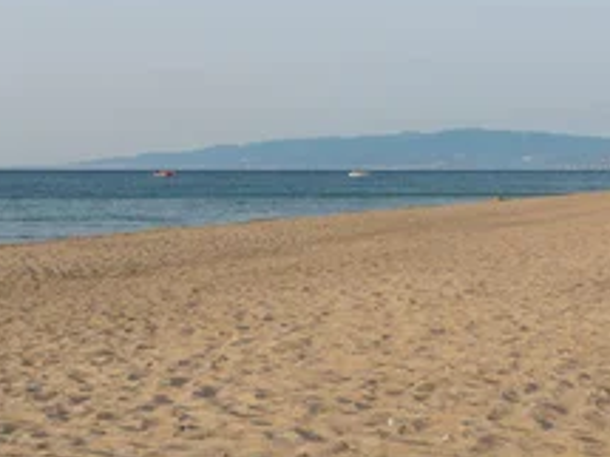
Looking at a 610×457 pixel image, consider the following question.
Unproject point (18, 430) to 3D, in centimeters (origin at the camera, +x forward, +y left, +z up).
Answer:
(573, 127, -90)

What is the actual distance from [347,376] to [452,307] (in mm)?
2850

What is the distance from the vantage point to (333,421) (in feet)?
17.7

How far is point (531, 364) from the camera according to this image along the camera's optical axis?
257 inches

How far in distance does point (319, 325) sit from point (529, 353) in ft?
6.97

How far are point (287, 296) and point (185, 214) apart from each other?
30294 millimetres

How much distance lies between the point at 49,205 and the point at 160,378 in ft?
138

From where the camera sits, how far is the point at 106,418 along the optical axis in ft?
19.2

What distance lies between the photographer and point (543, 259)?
1349 centimetres

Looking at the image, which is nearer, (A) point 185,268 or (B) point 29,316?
(B) point 29,316

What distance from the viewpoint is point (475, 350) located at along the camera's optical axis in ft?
23.2

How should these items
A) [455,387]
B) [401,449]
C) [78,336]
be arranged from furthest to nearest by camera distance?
1. [78,336]
2. [455,387]
3. [401,449]

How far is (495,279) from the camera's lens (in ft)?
37.4

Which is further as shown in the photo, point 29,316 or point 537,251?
point 537,251

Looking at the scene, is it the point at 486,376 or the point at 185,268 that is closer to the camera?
the point at 486,376

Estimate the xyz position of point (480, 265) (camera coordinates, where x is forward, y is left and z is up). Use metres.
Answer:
(13.14, -1.92, -0.41)

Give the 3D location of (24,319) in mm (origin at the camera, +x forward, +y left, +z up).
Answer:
(10291, 2252, -728)

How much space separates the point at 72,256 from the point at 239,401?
1279 cm

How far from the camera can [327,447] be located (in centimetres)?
494

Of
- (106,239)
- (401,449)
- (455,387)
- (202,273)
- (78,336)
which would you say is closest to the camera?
(401,449)

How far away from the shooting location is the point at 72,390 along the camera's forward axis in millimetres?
6699

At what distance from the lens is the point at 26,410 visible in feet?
20.4

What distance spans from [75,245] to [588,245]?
9.64 meters
